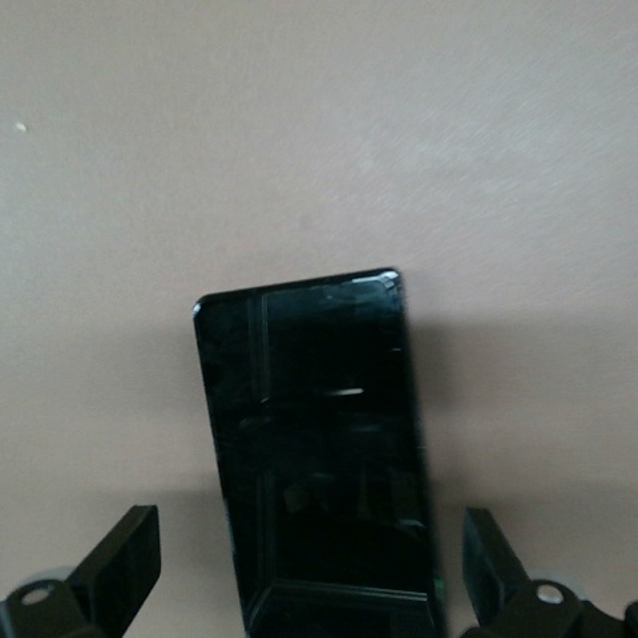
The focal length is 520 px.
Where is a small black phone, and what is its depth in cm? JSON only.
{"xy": [306, 359], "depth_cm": 16.8}
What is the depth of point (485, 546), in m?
0.125
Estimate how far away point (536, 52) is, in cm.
15.8
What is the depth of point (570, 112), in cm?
15.8
